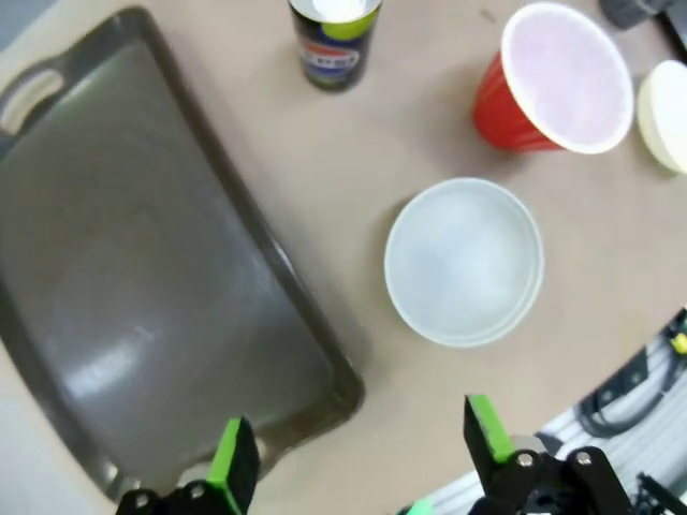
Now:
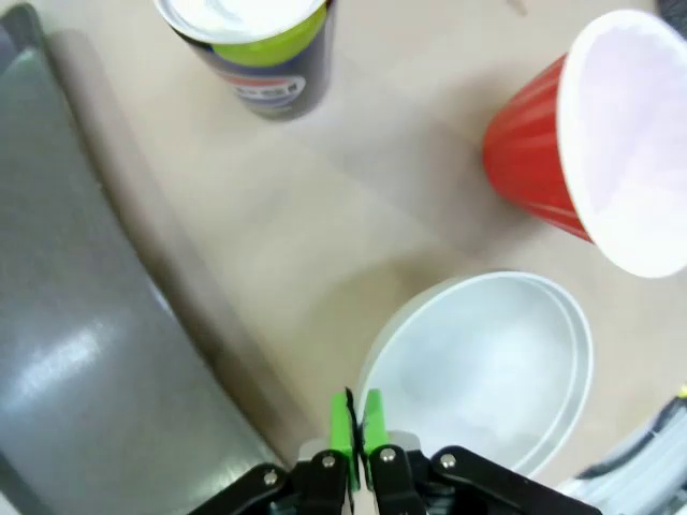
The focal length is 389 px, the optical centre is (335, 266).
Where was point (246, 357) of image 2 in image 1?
[309, 268]
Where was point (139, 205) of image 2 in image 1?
[230, 152]
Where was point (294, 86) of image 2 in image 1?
[352, 59]
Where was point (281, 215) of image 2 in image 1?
[336, 158]
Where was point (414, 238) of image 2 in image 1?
[431, 175]
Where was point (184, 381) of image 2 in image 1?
[258, 291]
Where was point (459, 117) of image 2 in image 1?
[456, 91]
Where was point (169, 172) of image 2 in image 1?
[254, 128]
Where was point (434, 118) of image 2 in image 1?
[437, 92]
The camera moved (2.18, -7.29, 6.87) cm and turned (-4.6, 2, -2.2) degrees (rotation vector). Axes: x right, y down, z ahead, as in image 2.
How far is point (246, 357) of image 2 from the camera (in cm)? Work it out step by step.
Same point in image 1: (309, 268)
Lens distortion: small
Corrected for the turn = (309, 268) rotated by (4.6, -2, 2.2) degrees = (296, 235)
Disparity in y = 235 − 357 = -122 px
Pixels from centre = 235 − 266 = -31 px
Depth = (focal length × move down − pixels from centre × move ahead) ÷ disparity = (389 × (-7.29) − (-31) × 6.87) ÷ (-122) = (-2835.81 − (-212.97)) ÷ (-122) = -2622.84 ÷ (-122) = 21.5 cm
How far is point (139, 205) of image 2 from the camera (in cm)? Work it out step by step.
Same point in image 1: (230, 152)
Lens distortion: too large to triangulate
Depth by eye ≈ 18.2 cm
